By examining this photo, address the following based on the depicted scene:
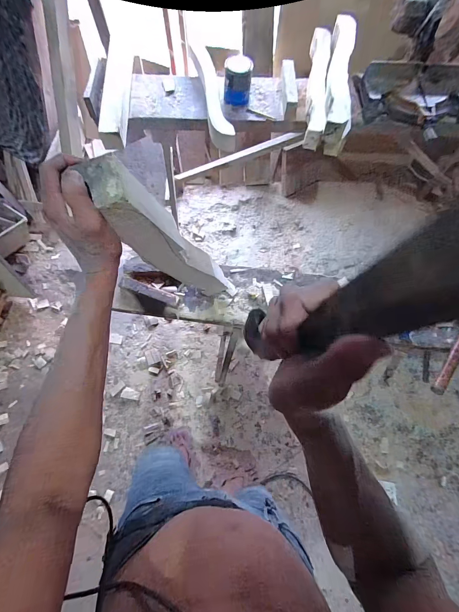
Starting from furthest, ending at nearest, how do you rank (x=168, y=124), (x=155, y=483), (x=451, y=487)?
(x=451, y=487) > (x=168, y=124) > (x=155, y=483)

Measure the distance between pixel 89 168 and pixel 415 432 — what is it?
174.2cm

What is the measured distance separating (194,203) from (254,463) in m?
1.56

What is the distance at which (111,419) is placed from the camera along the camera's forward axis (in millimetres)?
1433

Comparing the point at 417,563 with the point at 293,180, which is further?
the point at 293,180

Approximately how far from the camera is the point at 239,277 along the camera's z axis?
98.4cm

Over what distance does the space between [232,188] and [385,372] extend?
146.2 cm

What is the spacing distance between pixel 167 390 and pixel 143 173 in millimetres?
1276

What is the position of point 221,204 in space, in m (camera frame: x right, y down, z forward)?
(-0.057, -0.677, 1.908)

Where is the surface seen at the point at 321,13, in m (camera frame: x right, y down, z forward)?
(0.511, -1.631, 1.604)

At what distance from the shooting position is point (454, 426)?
4.799ft

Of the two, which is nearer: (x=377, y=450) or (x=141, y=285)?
(x=141, y=285)

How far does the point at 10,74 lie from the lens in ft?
5.01

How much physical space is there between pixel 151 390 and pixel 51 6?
1.91 metres

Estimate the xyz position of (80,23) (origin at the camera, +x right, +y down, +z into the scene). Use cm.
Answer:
(-80.3, -152.2, 154.5)

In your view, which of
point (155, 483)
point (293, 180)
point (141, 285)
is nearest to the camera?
point (155, 483)

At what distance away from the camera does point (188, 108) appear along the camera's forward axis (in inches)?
45.54

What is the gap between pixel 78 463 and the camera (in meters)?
0.34

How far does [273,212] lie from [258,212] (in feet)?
0.32

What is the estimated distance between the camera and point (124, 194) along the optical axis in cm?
35.2

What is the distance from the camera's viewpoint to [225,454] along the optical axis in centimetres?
139.9

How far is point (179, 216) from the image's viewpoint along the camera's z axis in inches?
73.00
